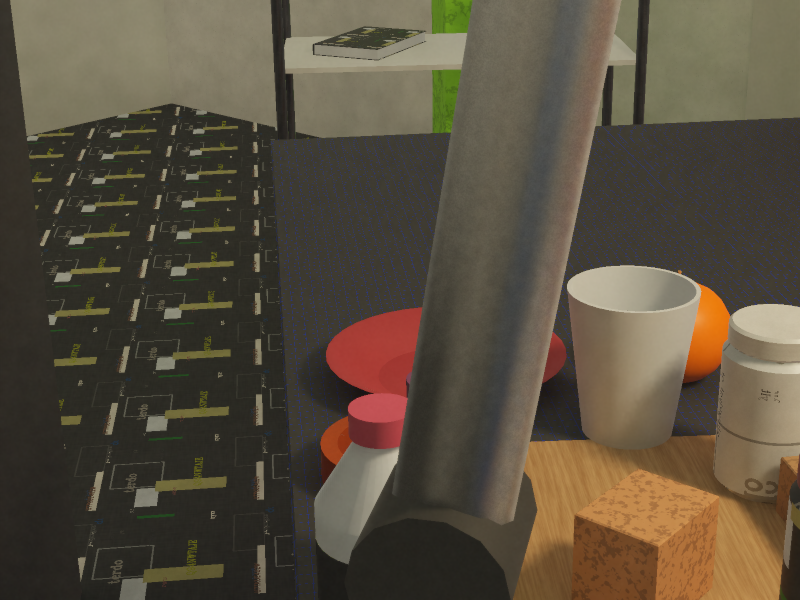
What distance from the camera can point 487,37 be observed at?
0.413 m

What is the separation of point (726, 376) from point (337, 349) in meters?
0.311

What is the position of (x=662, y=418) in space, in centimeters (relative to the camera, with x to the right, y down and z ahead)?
(17.4, 7.8, 89.3)

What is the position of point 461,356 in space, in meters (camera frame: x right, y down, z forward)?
(0.021, 0.019, 0.450)

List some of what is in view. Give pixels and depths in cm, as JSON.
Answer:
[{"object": "box", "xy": [645, 542], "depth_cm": 68.3}]

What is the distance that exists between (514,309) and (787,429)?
41.7cm

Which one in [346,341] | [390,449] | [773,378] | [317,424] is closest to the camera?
[390,449]

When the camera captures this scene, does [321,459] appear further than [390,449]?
Yes

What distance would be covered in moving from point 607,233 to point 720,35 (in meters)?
2.008

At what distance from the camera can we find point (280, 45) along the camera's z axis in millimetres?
2188

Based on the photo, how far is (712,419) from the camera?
93.8 centimetres

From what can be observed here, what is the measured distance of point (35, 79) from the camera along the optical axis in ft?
13.996

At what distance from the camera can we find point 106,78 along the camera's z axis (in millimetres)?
4463

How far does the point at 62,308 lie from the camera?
2.897 meters

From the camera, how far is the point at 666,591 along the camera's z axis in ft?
2.290

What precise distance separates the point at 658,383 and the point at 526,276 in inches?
18.14

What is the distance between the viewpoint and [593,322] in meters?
0.865

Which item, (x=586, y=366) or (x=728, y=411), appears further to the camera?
(x=586, y=366)
